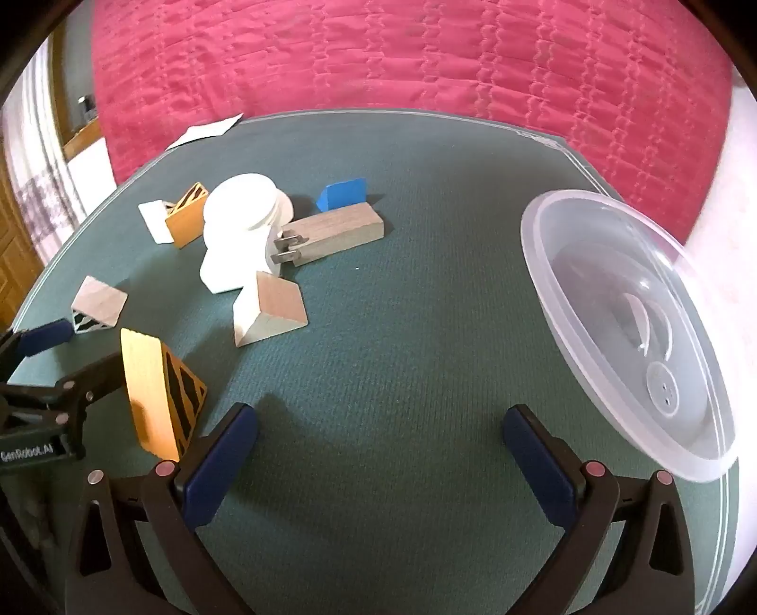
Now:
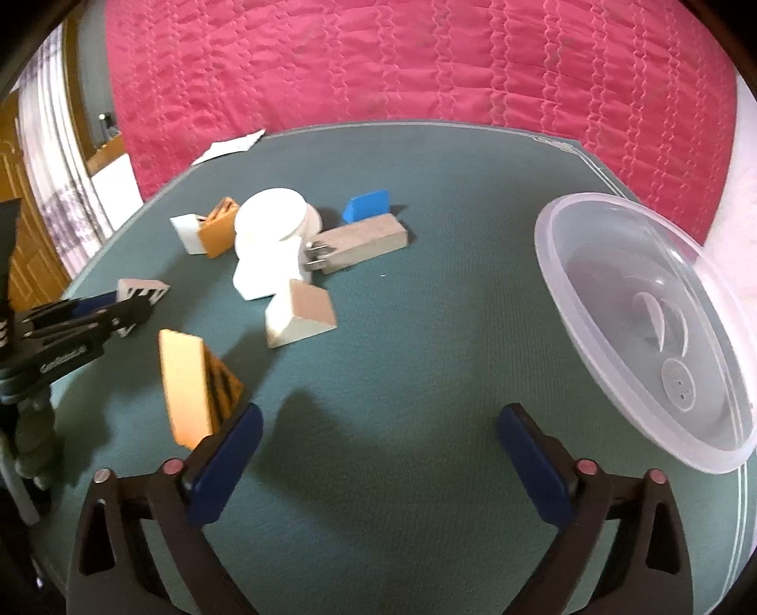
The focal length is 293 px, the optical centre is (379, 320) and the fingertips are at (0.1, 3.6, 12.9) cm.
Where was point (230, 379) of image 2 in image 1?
[194, 381]
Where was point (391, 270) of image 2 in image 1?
[366, 263]
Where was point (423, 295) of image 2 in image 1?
[401, 290]
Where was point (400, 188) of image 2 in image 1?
[377, 177]
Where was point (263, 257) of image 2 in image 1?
[232, 247]
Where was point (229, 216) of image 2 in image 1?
[198, 203]
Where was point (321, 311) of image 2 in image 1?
[290, 306]
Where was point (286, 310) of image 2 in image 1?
[254, 306]
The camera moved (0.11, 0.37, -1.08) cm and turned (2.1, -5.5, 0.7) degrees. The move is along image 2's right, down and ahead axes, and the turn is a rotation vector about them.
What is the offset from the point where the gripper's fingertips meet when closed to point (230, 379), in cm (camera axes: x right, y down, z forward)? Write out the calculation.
Same point in image 1: (194, 381)
Lens distortion: too large to triangulate
Estimated depth ~ 12.6 cm
Right of the camera ~ -7.2 cm
Down from the camera ~ 2.9 cm
Offset = (right, down, depth) - fingertips = (-7.2, 2.9, 12.6) - (0.1, 3.6, 12.9) = (-7.3, -0.7, -0.3) cm
Is that point where the fingertips would close? no
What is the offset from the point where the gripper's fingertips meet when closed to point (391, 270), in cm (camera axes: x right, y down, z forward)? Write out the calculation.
Same point in image 1: (366, 263)
Lens distortion: small
Without the rotation = (366, 263) rotated by (-2.1, 5.5, -0.7) degrees = (394, 274)
Parallax in y = 274 - 270 = 4 px, too small to triangulate
Estimated depth ~ 18.1 cm
Right of the camera = (x - centre x) * depth / focal length = (391 - 379) * 18.1 / 293 = 0.7 cm
Down from the camera = (y - centre y) * depth / focal length = (270 - 320) * 18.1 / 293 = -3.1 cm
Offset = (right, down, depth) - fingertips = (0.7, -3.1, 18.1) - (0.1, 3.6, 12.9) = (0.6, -6.7, 5.2) cm
Is that point where the fingertips would close? no
